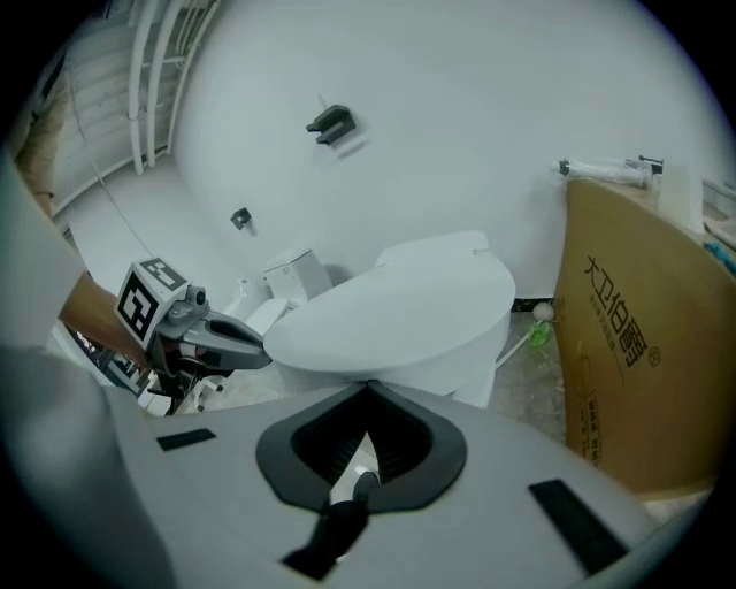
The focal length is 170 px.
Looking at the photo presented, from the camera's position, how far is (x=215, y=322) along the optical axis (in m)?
0.180

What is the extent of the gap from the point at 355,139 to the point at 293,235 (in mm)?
748

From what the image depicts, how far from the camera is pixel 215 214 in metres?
1.377

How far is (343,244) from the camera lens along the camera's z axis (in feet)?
3.254

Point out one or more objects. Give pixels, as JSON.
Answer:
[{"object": "big cardboard box", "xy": [638, 344]}]

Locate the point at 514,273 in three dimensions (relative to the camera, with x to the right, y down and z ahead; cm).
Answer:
(66.0, -12.0, 65.7)

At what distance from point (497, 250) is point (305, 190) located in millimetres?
1001

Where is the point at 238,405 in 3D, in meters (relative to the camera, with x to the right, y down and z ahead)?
(-0.974, 0.788, 0.992)

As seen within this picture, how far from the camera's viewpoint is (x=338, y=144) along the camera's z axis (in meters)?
0.606

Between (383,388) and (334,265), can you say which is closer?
(383,388)

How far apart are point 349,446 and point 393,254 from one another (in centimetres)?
63.3

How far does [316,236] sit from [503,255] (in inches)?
39.88

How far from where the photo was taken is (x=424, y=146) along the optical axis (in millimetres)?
501

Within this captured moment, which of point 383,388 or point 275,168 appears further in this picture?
point 275,168

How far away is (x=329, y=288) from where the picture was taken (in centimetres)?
100.5

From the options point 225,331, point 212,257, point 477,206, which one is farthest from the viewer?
point 212,257

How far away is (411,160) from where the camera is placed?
1.827ft

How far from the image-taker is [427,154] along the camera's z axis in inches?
20.43
